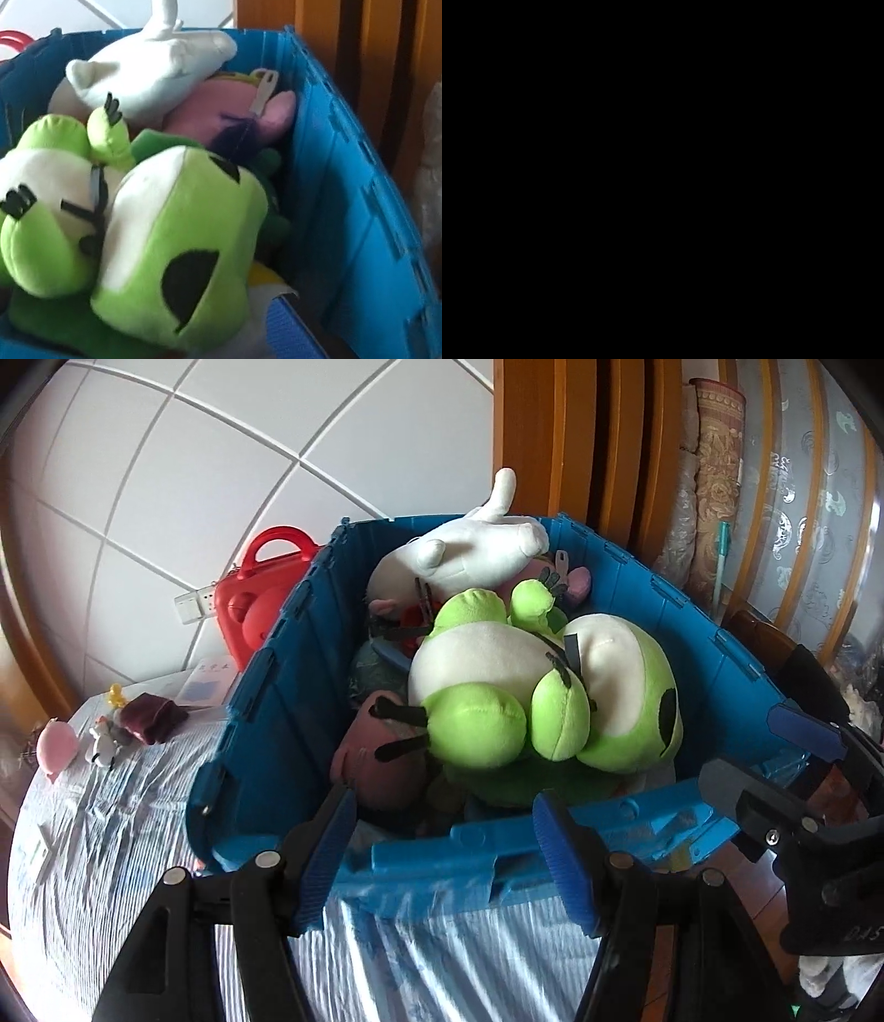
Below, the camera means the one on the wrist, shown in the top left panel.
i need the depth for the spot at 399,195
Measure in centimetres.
20.9 cm

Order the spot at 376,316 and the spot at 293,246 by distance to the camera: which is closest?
the spot at 376,316

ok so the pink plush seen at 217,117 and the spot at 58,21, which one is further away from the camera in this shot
the spot at 58,21

